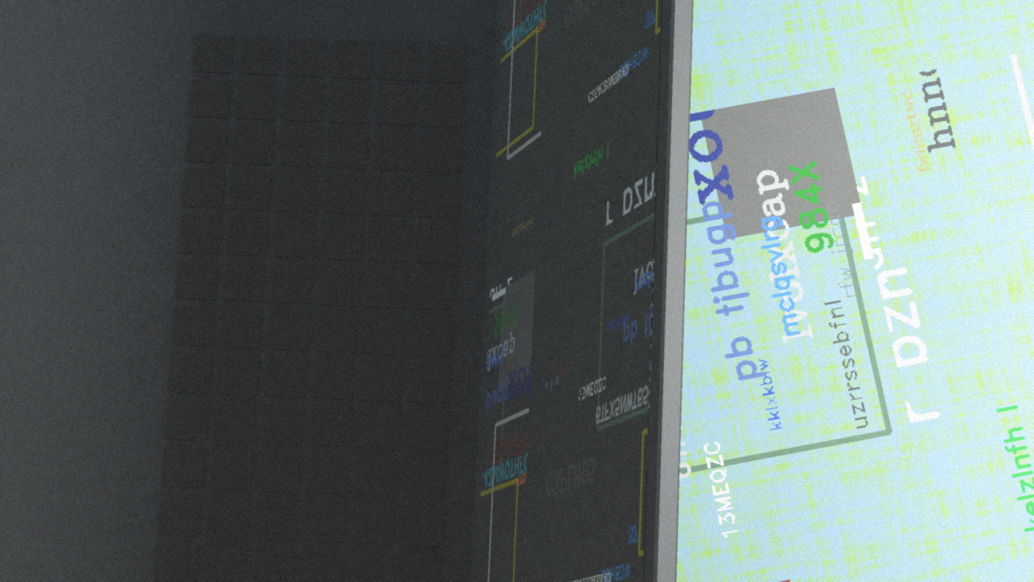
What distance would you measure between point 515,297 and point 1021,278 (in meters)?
0.213

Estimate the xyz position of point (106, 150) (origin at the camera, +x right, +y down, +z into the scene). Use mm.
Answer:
(-167, -57, 1027)

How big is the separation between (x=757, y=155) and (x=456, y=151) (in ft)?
0.408

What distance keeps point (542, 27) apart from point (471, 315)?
12.0cm

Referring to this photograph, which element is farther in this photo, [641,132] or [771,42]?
[771,42]

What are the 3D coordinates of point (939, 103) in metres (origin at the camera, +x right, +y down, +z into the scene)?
(0.174, -0.077, 1.045)

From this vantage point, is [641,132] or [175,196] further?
[175,196]

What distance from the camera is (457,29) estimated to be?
1.039m

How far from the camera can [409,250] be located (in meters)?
1.018

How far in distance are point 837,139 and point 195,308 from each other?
271 mm

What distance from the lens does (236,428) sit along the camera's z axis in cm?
100.2

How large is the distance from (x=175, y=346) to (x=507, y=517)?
6.20 inches

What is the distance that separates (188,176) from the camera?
102.4 centimetres

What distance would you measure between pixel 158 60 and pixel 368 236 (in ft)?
0.374

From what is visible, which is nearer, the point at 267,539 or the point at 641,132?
the point at 641,132

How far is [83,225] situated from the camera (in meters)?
1.020

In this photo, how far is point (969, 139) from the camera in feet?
3.416

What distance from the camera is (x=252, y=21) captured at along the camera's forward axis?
1.039 meters

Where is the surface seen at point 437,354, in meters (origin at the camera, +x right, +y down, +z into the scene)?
(-0.032, 0.025, 1.008)

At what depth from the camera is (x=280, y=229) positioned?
1019 mm

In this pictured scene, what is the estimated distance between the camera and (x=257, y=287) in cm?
101.4
